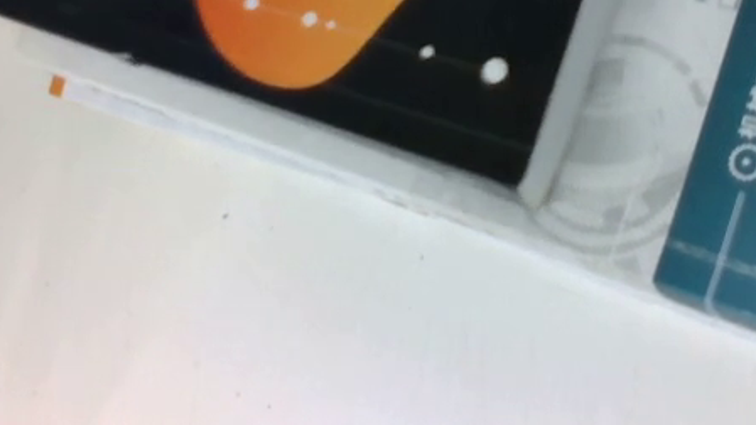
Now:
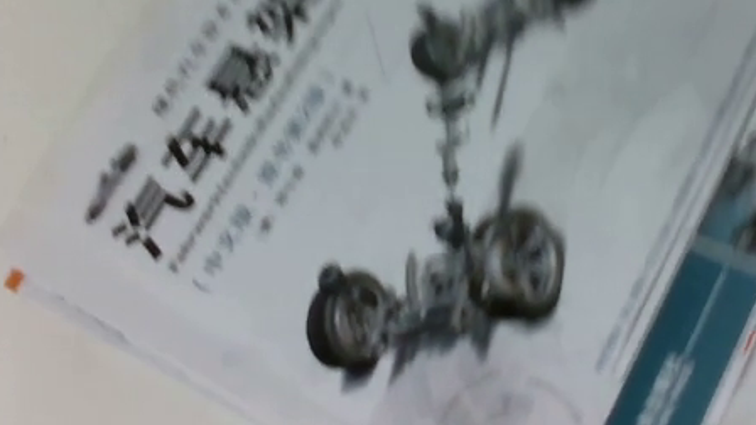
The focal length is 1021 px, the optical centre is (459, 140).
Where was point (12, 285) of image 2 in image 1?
[56, 91]
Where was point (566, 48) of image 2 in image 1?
out of view
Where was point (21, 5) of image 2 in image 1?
out of view
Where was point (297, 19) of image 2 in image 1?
out of view
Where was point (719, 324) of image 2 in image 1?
out of view
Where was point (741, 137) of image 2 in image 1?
out of view
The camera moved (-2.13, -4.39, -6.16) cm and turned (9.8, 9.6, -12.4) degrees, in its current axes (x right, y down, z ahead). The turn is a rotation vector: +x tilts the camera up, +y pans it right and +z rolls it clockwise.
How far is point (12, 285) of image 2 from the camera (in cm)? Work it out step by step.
Match in image 1: (56, 91)
Lens distortion: small
With the camera's turn undone = (56, 91) rotated by (-9.8, -9.6, 12.4) degrees = (-153, 156)
Parallax in x = -153 - 12 = -165 px
Pixels from centre = -153 - 459 = -612 px
Depth = (focal length * move right - pixels from centre * move ahead) / parallax = (1021 * (-2.13) - (-612) * (-6.16)) / (-165) = (-2174.73 - 3769.92) / (-165) = -5944.65 / (-165) = 36.0 cm
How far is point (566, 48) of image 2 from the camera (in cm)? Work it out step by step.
Match in image 1: out of view, so can't triangulate
Estimated depth ≈ 30.0 cm
